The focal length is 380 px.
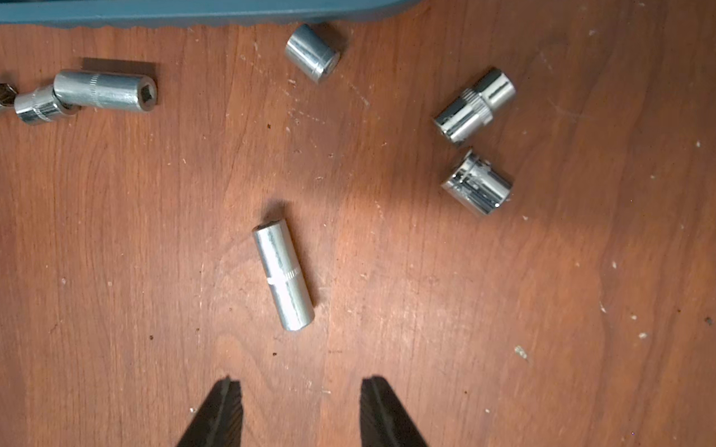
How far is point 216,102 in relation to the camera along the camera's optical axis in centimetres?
17.1

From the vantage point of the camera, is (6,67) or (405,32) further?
(6,67)

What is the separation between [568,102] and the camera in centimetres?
15.9

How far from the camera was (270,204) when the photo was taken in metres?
0.180

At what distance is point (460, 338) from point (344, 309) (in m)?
0.054

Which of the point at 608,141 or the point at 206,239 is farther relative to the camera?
the point at 206,239

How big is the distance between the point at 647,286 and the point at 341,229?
0.127 m

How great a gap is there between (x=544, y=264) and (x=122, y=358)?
0.738 ft

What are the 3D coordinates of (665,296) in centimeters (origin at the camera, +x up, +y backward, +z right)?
(-2.6, -17.4, 12.3)

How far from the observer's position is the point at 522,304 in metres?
0.180

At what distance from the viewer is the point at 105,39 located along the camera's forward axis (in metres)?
0.169

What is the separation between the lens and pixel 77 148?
0.600ft

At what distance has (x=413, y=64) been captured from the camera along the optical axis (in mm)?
160

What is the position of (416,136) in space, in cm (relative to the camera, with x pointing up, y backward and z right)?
(3.6, -16.7, 2.4)

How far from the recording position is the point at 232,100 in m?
0.170

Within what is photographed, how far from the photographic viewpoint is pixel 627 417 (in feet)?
0.614

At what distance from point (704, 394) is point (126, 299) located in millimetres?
273

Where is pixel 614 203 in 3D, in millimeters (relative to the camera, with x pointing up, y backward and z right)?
(9, -167, 102)

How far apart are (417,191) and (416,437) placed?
0.107 meters

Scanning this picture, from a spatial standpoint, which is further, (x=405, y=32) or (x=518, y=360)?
(x=518, y=360)

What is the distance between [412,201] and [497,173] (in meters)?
0.036
